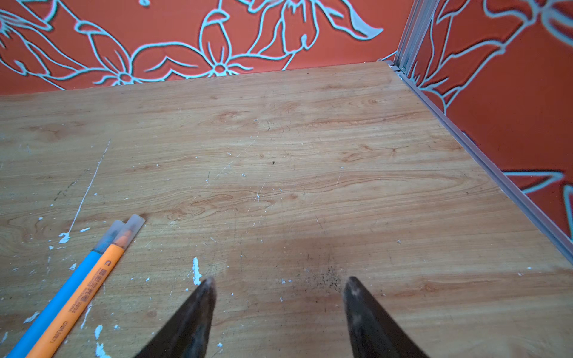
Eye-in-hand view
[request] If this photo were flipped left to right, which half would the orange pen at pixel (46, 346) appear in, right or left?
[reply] right
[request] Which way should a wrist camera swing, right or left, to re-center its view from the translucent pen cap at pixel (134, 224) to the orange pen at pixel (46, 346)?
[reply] left
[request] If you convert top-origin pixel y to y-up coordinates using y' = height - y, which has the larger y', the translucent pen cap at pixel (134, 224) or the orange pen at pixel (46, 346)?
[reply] the translucent pen cap
